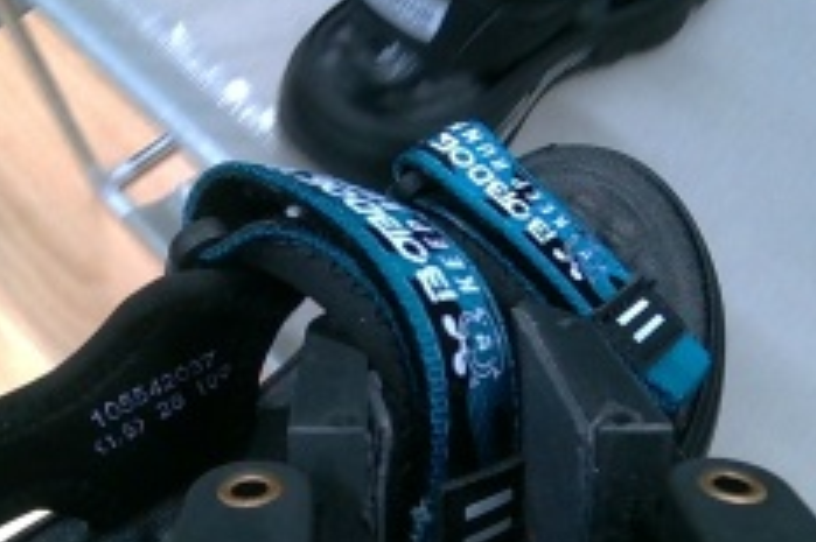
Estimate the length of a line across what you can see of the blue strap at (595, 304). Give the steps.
Actual size: about 6.2 cm
Opposite edges: (426, 142), (689, 393)
Size in pixels = sqrt((689 - 426)^2 + (393 - 142)^2) = 364 px
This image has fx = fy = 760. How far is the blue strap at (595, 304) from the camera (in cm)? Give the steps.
Depth = focal length * actual size / size in pixels = 760 * 6.2 / 364 = 12.9 cm
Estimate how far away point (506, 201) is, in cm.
12.8
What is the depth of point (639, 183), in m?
0.171
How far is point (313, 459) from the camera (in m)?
0.075
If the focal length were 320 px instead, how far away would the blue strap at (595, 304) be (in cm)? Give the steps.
Depth = focal length * actual size / size in pixels = 320 * 6.2 / 364 = 5.5 cm
